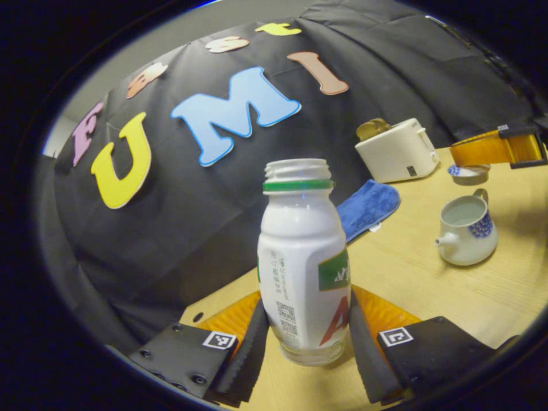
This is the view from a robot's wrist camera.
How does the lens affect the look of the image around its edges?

Curved fisheye distortion with dark corners

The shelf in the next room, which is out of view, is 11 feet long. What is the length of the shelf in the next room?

The shelf in the next room is 11 feet long.

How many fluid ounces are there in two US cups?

Two US cups hold 16 US fluid ounces.

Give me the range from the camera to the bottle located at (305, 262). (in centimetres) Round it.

The distance from the camera to the bottle located at (305, 262) comes out to 8 cm.

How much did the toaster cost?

Can't tell from the photo

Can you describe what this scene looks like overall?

A gripper is around a white bottle above a light wooden table. A small teapot, a toaster and a blue cloth are also on the table. Behind them is black fabric decorated with large colourful letters.

